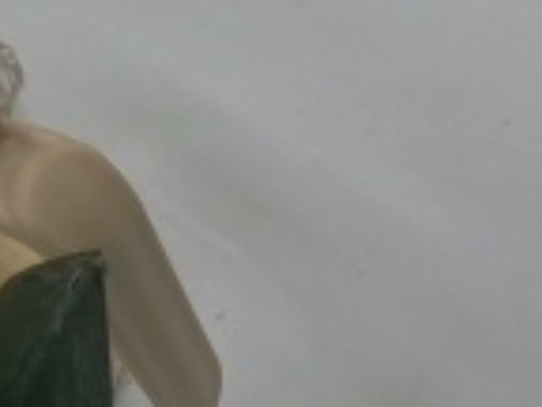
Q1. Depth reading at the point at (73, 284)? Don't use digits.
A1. nine centimetres

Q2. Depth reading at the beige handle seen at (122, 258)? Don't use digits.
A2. twelve centimetres

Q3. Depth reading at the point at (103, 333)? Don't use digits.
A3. ten centimetres

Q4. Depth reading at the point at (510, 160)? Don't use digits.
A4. twenty-two centimetres

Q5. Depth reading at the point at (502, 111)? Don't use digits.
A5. twenty-four centimetres

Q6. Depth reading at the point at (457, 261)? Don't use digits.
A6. twenty centimetres

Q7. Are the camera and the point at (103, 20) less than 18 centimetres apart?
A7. no

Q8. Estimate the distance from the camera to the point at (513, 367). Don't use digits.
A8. eighteen centimetres

